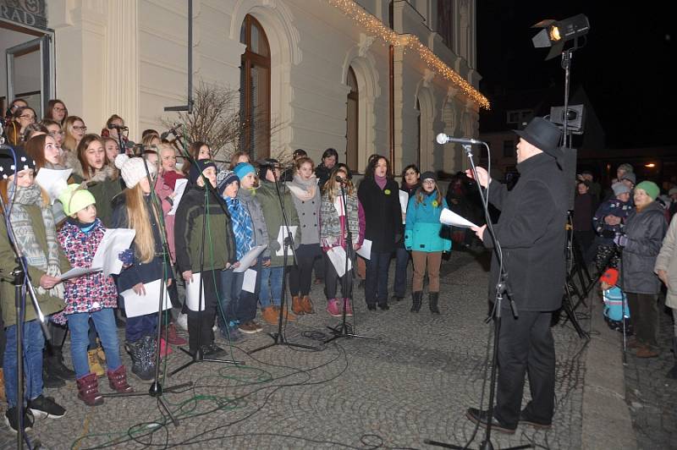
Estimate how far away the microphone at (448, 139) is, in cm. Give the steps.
Opposite edges: (436, 141), (484, 143)
Physical size parallel to the image plane ≈ 29.9 cm
Size in the image = √((484 − 436)² + (143 − 141)²) = 48 px
Focal length ≈ 520 px
Depth = focal length × physical size / size in the image = 520 × 29.9 / 48 = 323.9 cm
